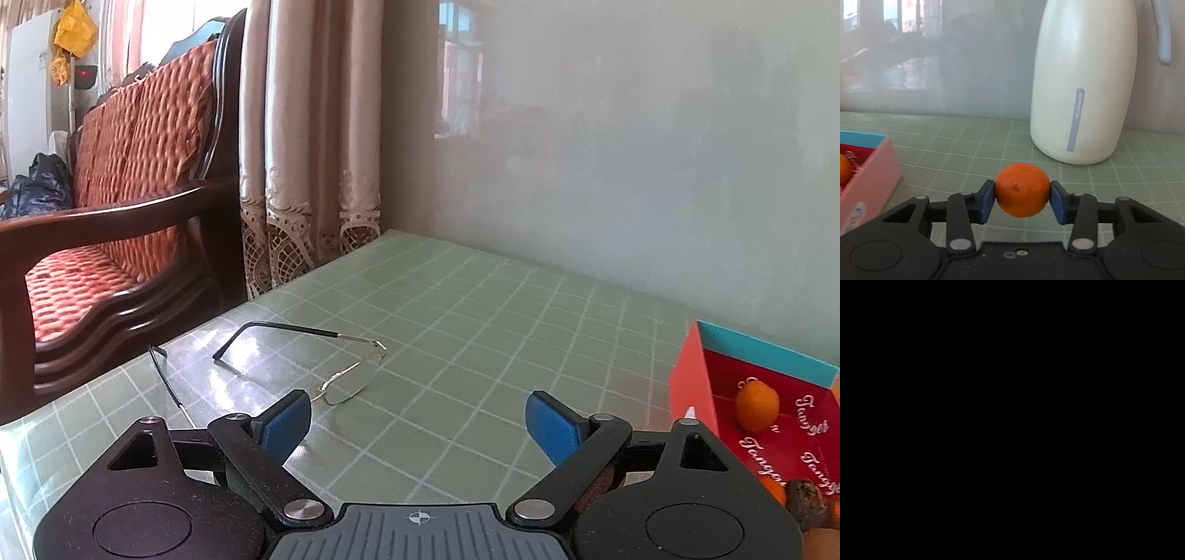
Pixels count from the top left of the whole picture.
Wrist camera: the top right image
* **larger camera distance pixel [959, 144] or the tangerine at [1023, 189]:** Pixel [959, 144].
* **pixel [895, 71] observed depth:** 36.6 centimeters.
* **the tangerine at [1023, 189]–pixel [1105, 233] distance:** 10.9 centimeters.
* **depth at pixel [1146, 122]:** 33.8 centimeters.
